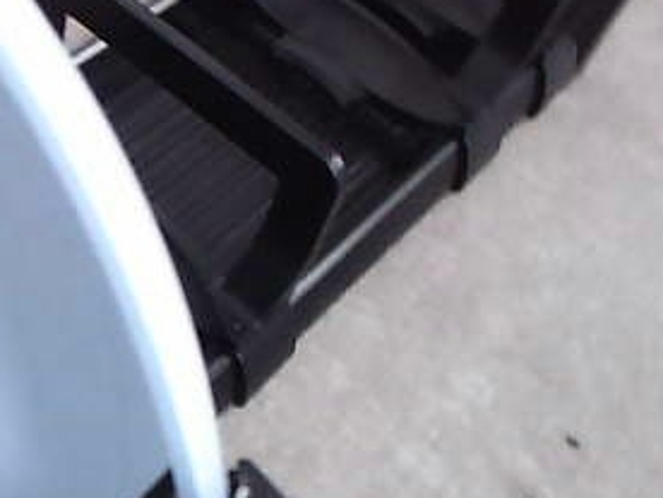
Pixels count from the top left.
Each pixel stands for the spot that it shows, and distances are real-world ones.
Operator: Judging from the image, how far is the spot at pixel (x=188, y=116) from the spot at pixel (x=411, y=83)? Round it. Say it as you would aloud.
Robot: Eight centimetres.
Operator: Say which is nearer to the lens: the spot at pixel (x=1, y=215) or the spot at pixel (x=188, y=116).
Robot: The spot at pixel (x=1, y=215).
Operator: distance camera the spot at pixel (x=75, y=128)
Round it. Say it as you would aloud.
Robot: Ten centimetres.
